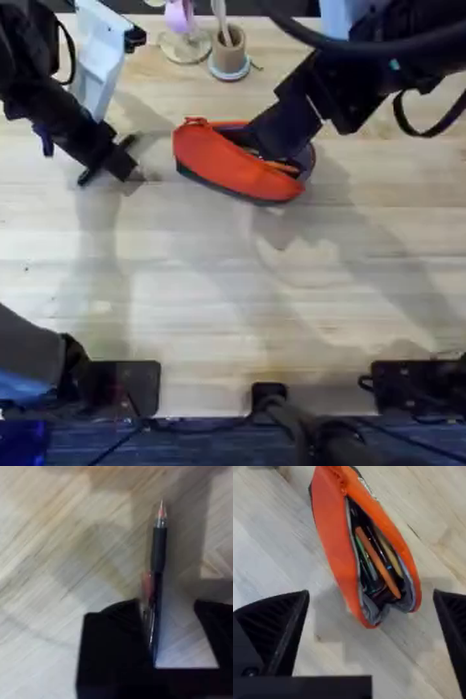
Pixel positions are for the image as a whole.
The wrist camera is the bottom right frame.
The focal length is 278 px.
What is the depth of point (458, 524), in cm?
42.1
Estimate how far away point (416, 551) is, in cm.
41.6
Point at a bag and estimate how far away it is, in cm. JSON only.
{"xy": [338, 539], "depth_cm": 33.5}
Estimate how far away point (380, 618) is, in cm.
38.0
